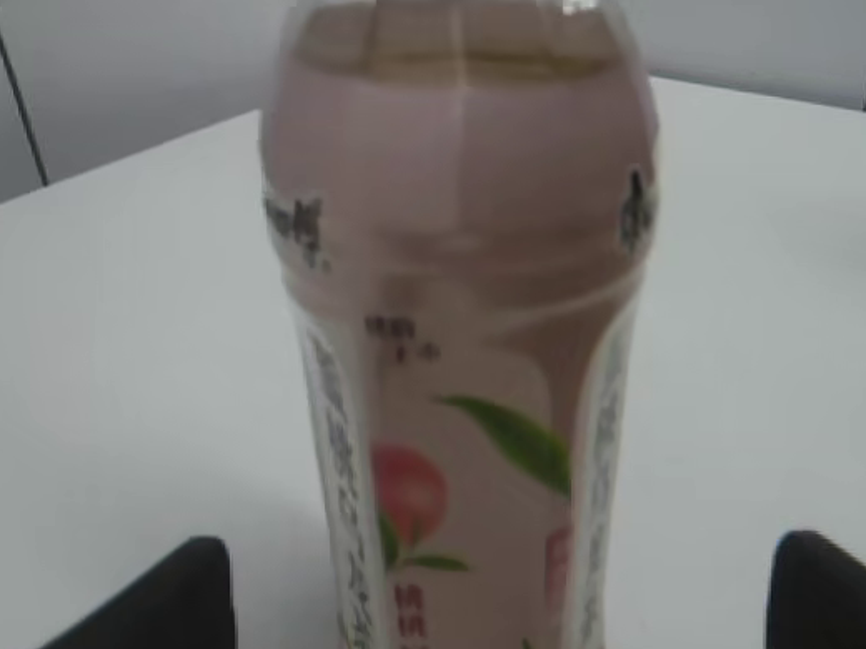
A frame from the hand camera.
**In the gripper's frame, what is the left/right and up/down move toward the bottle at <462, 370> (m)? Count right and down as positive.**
[-0.01, -0.03]

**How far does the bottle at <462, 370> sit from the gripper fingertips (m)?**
0.03

